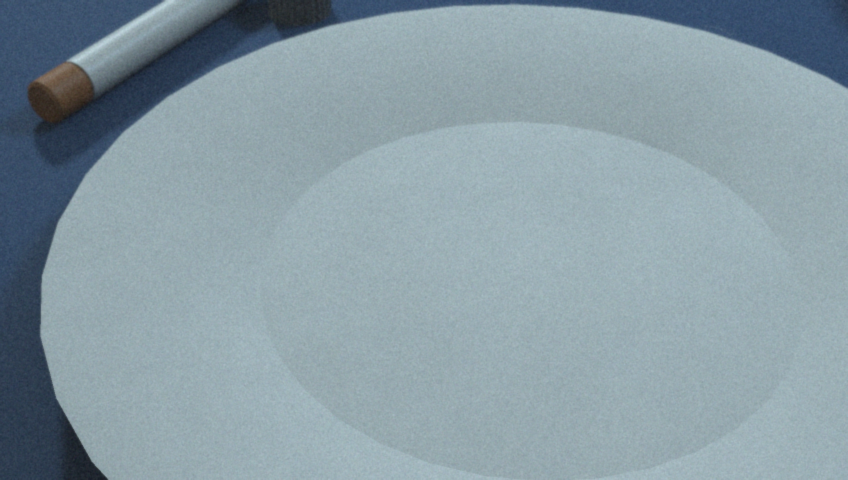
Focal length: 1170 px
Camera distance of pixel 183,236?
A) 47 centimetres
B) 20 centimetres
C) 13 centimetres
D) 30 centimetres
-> D
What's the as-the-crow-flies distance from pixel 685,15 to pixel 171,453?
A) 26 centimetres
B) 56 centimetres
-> A
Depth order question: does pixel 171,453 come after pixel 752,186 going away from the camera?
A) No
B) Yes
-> A
